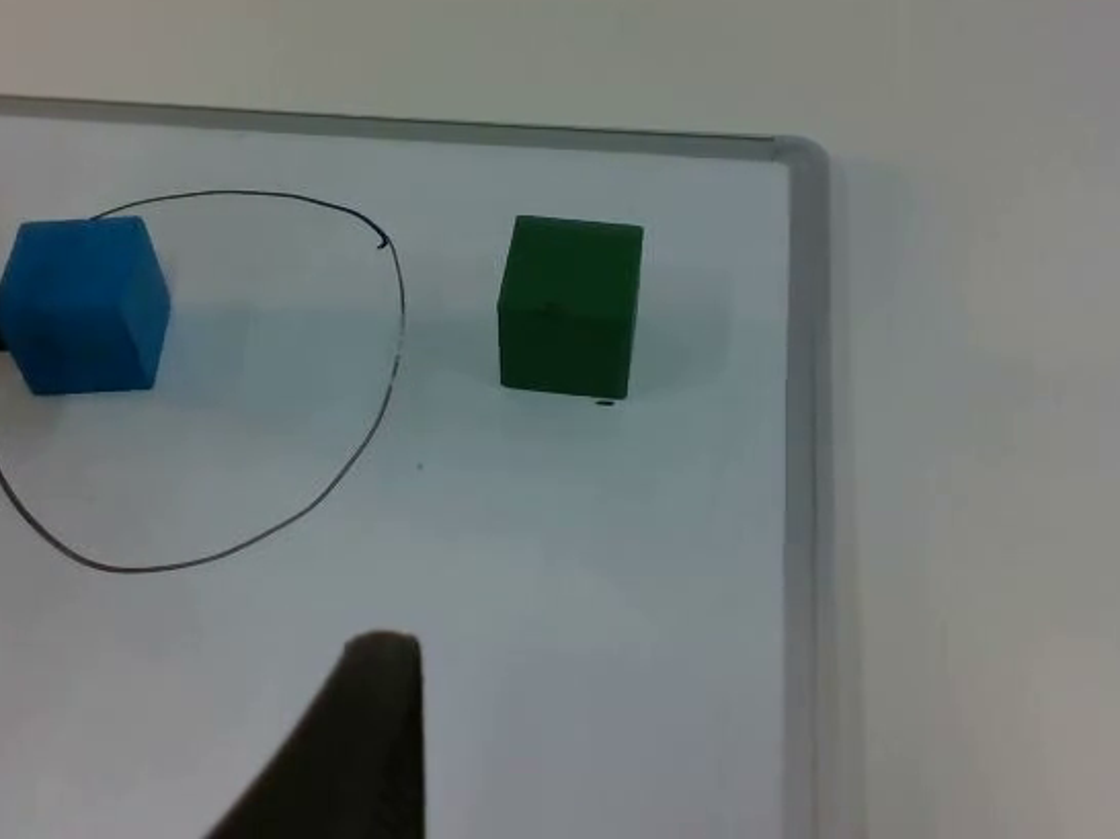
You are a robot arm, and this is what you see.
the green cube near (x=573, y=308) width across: 0.05 metres
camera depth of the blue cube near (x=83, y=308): 0.47 metres
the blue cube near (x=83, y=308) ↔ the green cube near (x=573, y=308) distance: 0.18 metres
